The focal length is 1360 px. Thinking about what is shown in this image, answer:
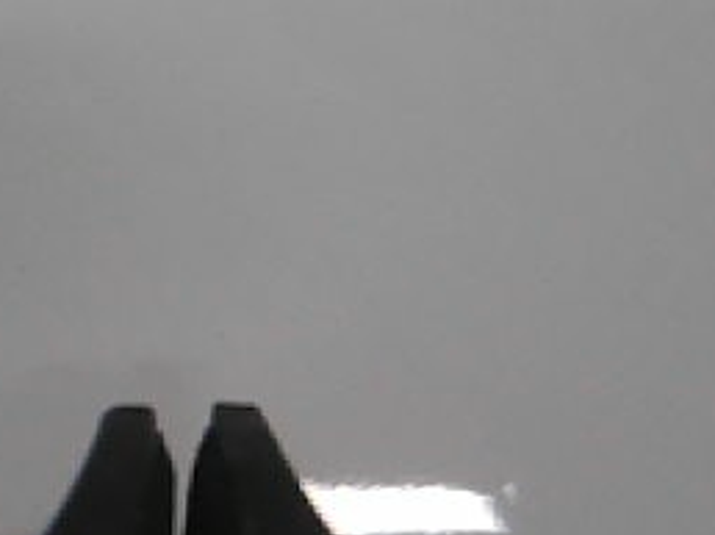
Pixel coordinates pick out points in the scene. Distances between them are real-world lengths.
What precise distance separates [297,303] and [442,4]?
0.129ft

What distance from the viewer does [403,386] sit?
16.1cm

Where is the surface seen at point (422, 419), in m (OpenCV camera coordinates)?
(0.007, 0.017, 0.160)

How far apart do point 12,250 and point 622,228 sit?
71mm

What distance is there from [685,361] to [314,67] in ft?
0.180

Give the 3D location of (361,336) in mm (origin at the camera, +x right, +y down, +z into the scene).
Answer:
(0, 8, 160)

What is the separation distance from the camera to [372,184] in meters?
0.160

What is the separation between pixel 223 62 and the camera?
15.6 centimetres

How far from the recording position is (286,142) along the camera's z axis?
158 mm

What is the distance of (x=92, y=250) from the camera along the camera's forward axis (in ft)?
0.506

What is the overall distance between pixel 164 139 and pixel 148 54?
1.0cm

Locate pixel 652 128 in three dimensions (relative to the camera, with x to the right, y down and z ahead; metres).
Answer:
(0.035, -0.017, 0.167)

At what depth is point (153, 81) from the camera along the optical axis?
15.5cm

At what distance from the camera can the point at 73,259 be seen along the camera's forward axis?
0.154 metres

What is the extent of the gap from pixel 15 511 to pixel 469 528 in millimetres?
51

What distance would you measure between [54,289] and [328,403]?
0.034m

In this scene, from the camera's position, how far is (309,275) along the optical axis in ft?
0.521

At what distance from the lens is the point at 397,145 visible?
0.527 feet
